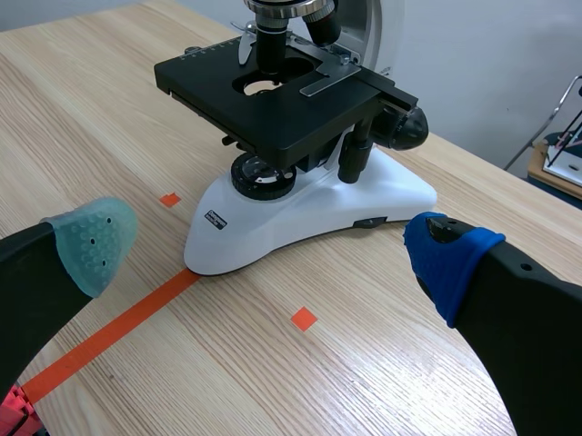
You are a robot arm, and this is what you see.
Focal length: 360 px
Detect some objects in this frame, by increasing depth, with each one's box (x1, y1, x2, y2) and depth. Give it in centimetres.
1. white and black microscope: [156, 0, 436, 275]; 26.3 cm
2. orange tape strip: [22, 270, 199, 403]; 28.3 cm
3. orange tape square: [291, 307, 317, 332]; 34.8 cm
4. orange tape square: [160, 193, 181, 207]; 42.9 cm

